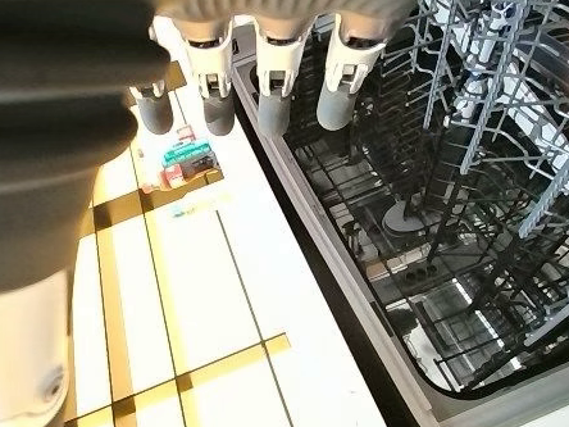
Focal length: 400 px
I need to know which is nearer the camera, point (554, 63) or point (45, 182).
point (45, 182)
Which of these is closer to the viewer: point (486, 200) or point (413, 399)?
point (413, 399)
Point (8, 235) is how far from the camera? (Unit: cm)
~5.8 cm
